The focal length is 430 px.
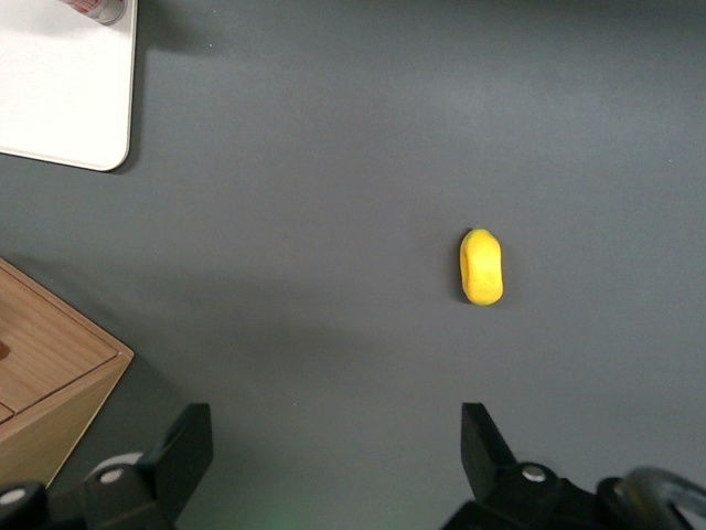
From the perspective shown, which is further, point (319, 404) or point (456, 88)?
point (319, 404)

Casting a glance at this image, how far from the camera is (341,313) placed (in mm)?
528

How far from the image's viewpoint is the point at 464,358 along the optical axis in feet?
1.738

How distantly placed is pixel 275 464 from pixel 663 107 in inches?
25.22

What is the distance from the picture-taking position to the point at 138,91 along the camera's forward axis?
1.614 ft

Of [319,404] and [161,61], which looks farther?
[319,404]

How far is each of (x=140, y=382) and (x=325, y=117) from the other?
422 mm

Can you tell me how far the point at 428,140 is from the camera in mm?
483

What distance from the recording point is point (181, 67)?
1.586 ft

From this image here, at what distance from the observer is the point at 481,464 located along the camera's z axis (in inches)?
4.41

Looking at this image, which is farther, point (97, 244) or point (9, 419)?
point (97, 244)

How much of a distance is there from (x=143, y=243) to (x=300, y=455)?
0.344 m

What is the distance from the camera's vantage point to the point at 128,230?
0.526m

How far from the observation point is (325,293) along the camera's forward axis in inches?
20.66

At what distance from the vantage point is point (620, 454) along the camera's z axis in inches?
21.33

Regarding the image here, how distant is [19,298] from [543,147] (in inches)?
25.07

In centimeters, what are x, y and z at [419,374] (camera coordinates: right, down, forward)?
(7.8, 13.8, 53.8)

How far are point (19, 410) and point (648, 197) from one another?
2.255 feet

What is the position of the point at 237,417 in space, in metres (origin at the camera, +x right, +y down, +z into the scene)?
(-0.161, 0.204, 0.566)

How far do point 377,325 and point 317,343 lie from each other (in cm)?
8.1

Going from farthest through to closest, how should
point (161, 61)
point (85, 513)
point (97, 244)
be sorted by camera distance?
point (97, 244) → point (161, 61) → point (85, 513)

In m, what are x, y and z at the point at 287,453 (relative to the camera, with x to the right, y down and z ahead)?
(-0.096, 0.254, 0.572)

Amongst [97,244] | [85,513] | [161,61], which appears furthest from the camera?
[97,244]
